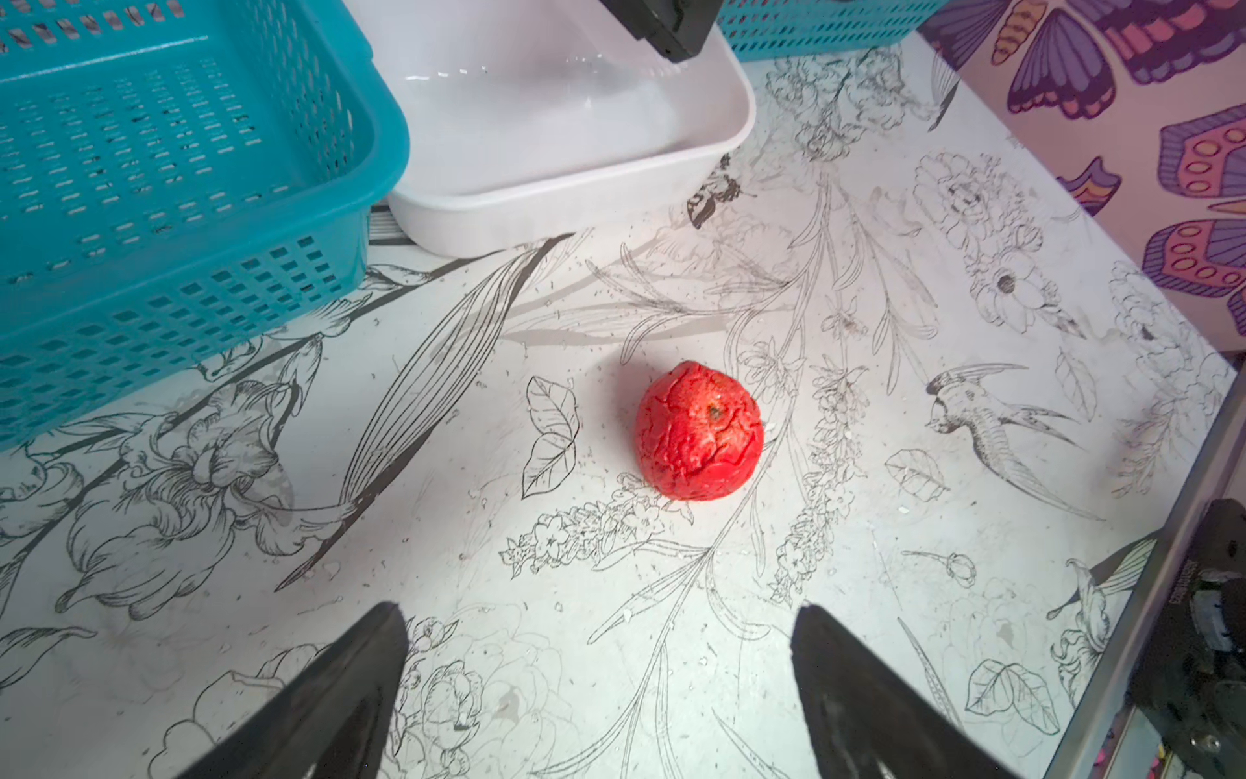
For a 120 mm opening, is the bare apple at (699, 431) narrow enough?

yes

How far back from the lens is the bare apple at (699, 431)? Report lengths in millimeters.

205 mm

